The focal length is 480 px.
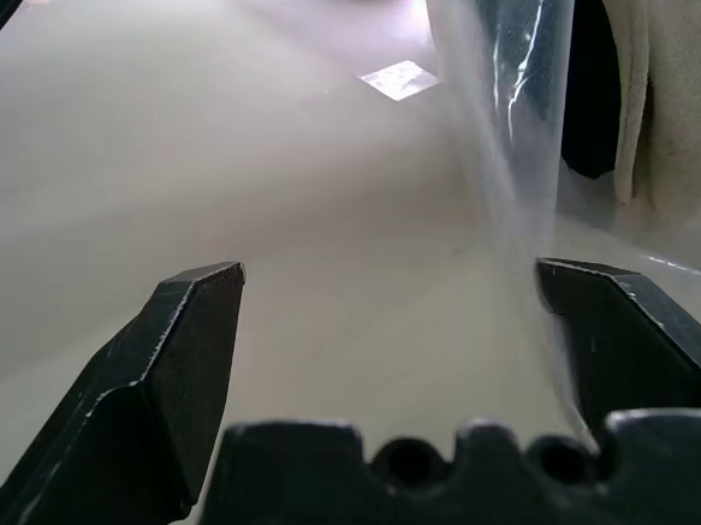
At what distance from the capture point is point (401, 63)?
0.354 metres

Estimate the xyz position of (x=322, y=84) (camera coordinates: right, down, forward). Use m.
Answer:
(-0.019, -0.125, 0.331)

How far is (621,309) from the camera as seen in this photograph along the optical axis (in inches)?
2.81

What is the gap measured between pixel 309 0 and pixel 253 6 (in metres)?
0.051

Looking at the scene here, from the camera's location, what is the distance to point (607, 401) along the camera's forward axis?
0.075m

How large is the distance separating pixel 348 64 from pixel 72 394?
13.24 inches

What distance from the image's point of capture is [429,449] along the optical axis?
57 mm

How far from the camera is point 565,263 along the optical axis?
0.091 m

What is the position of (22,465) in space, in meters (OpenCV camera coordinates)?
(-0.036, 0.023, 0.053)

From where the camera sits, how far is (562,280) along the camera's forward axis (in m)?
0.090

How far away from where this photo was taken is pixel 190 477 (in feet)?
0.219

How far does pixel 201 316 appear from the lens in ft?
0.247

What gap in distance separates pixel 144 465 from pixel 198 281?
0.093ft

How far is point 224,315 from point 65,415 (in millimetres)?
35

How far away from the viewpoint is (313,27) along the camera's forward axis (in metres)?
0.389

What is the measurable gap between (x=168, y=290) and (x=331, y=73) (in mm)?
301

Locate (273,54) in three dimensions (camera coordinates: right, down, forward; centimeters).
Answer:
(-5.8, -15.7, 35.6)
